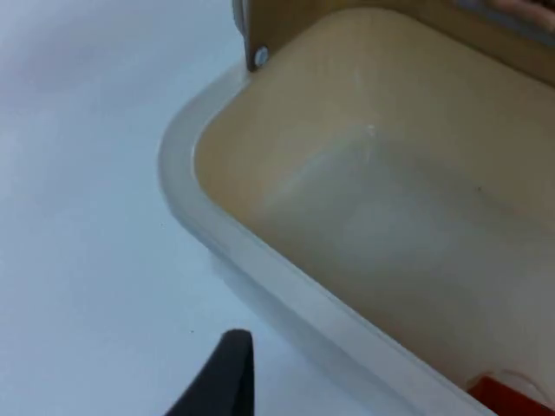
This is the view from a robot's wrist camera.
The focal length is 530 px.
what depth is pixel (402, 237) at
1: 28.2 cm 2: 45.1 cm
Answer: 2
what depth is pixel (332, 109) at
1: 12.9 cm 2: 48.5 cm 3: 94.1 cm 4: 25.0 cm
Answer: 2
what depth is pixel (360, 235) at
1: 22.8 cm 2: 45.4 cm 3: 5.8 cm 4: 11.5 cm
Answer: 2
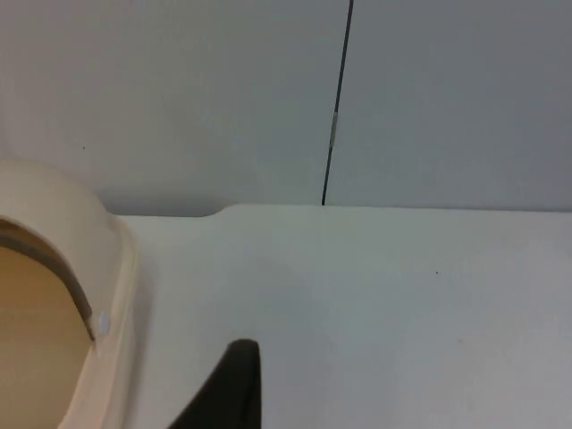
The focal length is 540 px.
what depth is pixel (50, 357) at
1: 52.8 cm 2: 105.1 cm 3: 209.2 cm
Answer: 1
what depth is pixel (536, 402) at
1: 53.2 cm 2: 99.8 cm 3: 28.3 cm
Answer: 1
what depth is pixel (372, 309) at
1: 60.3 cm 2: 29.1 cm
Answer: 1
